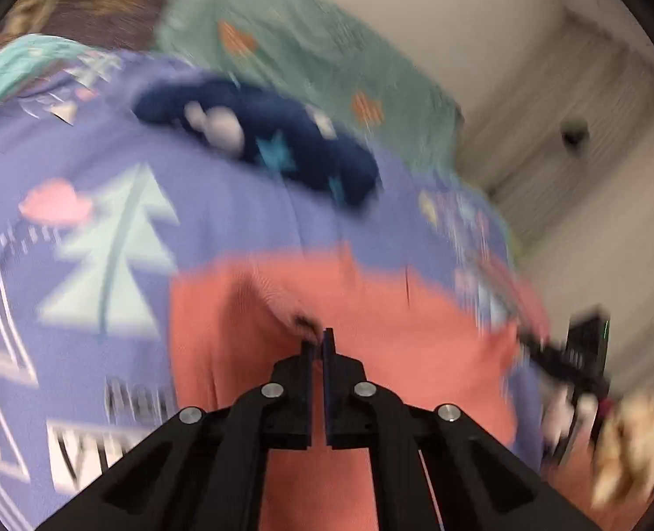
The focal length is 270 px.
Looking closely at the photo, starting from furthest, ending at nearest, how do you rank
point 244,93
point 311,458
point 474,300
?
1. point 474,300
2. point 244,93
3. point 311,458

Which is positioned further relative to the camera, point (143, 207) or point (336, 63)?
point (336, 63)

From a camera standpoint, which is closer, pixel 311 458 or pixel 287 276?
pixel 311 458

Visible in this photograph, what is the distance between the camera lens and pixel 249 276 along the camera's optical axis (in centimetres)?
18.5

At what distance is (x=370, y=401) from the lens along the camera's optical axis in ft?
0.235

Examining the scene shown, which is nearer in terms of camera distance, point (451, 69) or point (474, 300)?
point (474, 300)

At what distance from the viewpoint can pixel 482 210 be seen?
909 mm

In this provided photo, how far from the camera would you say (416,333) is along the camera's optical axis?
26.6 cm

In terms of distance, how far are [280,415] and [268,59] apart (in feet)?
3.228

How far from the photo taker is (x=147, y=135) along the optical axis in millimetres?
236

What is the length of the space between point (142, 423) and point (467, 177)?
172.3cm

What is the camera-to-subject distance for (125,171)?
18.2 cm

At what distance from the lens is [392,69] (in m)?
0.894

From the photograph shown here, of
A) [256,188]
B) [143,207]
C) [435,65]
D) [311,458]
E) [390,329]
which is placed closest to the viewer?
[311,458]

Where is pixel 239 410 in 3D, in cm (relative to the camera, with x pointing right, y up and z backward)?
(-2.5, -4.1, -6.6)

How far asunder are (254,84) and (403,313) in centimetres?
40.6

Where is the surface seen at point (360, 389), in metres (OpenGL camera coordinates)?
(0.011, -0.039, -0.078)

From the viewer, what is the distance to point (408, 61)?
903 millimetres

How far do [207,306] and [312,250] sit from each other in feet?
0.423

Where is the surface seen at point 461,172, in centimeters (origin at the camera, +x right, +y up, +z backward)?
(82.9, 57.1, -143.7)

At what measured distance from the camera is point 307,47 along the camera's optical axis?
0.719 m

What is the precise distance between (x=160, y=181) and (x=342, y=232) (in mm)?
209

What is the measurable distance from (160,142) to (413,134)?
3.693ft
